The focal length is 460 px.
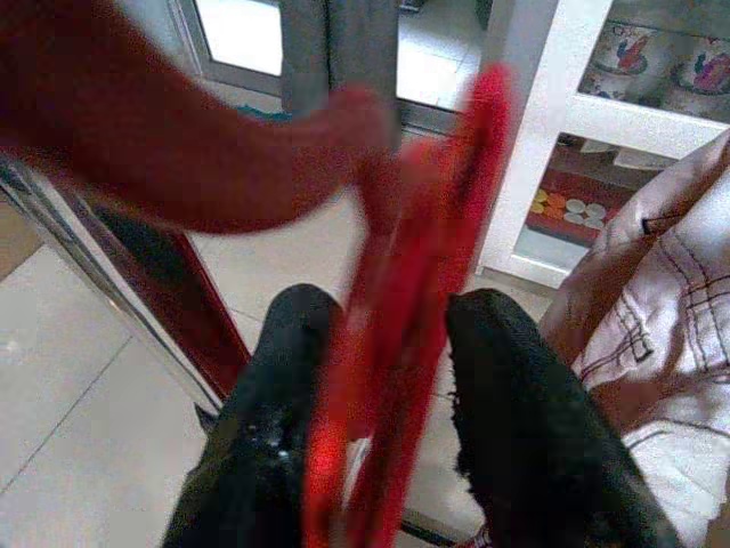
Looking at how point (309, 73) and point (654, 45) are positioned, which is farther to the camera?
point (309, 73)

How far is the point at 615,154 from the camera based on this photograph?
748mm

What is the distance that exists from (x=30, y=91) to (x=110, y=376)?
987 mm

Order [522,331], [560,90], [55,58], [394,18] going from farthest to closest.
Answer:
[394,18], [560,90], [522,331], [55,58]

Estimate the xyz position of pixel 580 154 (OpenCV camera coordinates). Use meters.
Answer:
(0.367, -0.187, 0.776)

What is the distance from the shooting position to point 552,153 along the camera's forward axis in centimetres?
71.4

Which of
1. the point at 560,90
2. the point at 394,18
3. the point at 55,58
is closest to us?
the point at 55,58

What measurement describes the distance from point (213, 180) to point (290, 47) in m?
1.017

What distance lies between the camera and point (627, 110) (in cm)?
62.1

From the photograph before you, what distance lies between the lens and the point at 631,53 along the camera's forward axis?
691 millimetres

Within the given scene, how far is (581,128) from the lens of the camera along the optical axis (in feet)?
2.175

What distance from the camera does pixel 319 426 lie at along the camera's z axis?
0.062 meters

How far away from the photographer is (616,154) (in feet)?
2.453

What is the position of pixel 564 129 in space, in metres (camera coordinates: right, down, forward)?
(0.295, -0.200, 0.674)

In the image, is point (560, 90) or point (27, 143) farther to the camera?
point (560, 90)

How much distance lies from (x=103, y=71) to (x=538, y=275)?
3.219 feet

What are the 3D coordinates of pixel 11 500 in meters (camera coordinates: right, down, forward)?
(-0.595, 0.399, 0.771)

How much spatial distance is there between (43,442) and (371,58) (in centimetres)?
96.5

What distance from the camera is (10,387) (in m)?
0.876

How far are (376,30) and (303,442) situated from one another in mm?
974

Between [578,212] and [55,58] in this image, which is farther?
[578,212]

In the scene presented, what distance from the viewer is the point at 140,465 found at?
0.802 meters

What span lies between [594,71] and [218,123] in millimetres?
784
